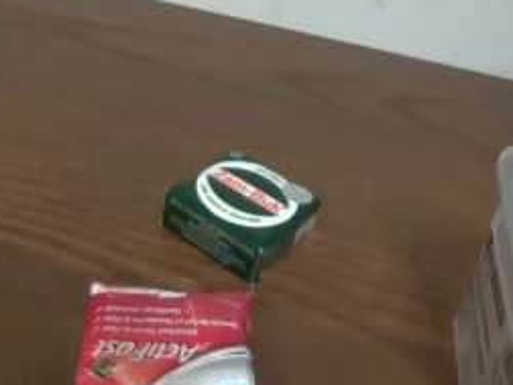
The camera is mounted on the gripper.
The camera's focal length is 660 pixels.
> How much distance separates the camera from the small green box at (241, 212)? [cm]
It's roughly 34.2 cm from the lens.
> How much jaw opening does the small green box at (241, 212) require? [cm]
I'd put it at 6.2 cm.
